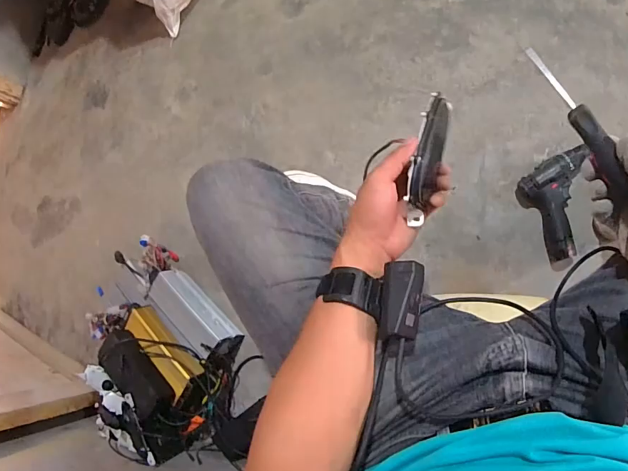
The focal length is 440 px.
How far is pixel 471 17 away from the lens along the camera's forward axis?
0.80 metres

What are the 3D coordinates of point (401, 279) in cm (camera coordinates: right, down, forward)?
(7.5, 3.8, 37.3)

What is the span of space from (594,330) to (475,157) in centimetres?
51.3

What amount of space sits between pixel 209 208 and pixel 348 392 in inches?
9.32

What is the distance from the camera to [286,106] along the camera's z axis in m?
0.92

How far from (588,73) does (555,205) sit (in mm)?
295

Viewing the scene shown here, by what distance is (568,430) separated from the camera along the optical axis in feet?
0.81

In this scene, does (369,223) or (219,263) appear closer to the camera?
(369,223)

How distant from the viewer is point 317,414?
31.4 cm

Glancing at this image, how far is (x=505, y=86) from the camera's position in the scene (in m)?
0.78

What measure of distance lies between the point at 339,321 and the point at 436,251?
0.49 metres

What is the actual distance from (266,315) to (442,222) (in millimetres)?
501

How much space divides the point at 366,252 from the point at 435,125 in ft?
0.48

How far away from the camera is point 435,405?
34.2 centimetres

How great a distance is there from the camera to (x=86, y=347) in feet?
3.51

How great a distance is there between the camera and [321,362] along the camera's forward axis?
342 mm

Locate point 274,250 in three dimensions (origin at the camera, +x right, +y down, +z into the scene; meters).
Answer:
(-0.038, 0.015, 0.426)

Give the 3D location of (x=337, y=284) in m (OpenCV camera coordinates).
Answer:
(0.021, 0.043, 0.387)

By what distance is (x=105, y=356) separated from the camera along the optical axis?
31.46 inches
